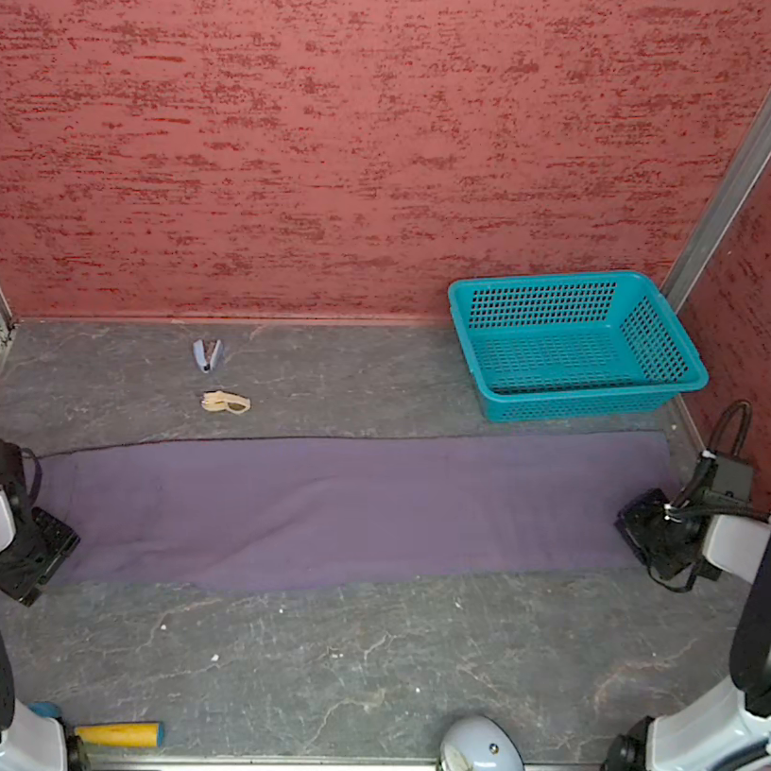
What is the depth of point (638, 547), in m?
0.88
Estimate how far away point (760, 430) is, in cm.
100.5
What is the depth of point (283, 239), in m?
1.13
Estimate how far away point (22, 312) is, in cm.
126.5
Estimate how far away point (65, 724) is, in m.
0.69
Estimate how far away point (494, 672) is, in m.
0.86
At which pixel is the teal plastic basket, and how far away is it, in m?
(573, 342), 1.214 m
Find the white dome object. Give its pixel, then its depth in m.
(478, 756), 0.716 m
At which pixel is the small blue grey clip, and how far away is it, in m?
(204, 351), 1.171 m
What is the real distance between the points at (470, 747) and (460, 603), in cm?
21.7
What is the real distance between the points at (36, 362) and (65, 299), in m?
0.13
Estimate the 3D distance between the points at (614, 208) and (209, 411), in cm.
72.1
